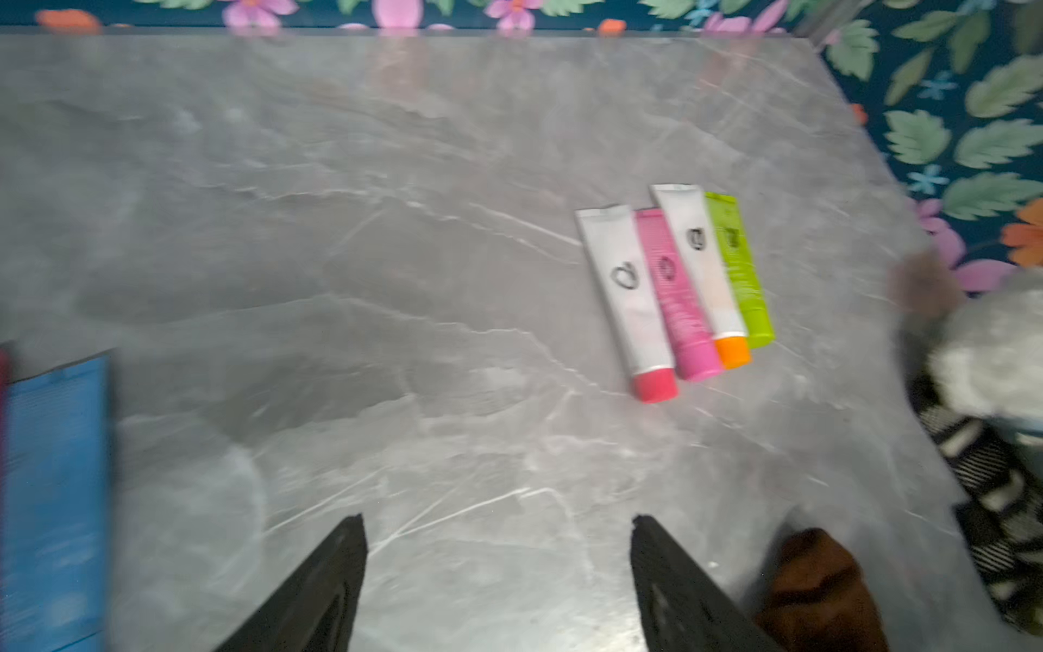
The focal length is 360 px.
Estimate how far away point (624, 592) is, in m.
0.237
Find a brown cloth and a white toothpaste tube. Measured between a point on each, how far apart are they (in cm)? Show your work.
Brown cloth: at (820, 614), depth ~ 23.9 cm
White toothpaste tube: at (606, 225), depth ~ 31.5 cm
Gap in the image plane ~ 28.6 cm
Depth gap = 31.5 - 23.9 = 7.6 cm
Straight-line distance = sqrt(gap in the image plane**2 + depth gap**2) = sqrt(28.6**2 + 7.6**2) = 29.6 cm
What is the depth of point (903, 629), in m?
0.275
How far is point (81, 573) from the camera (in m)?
0.167
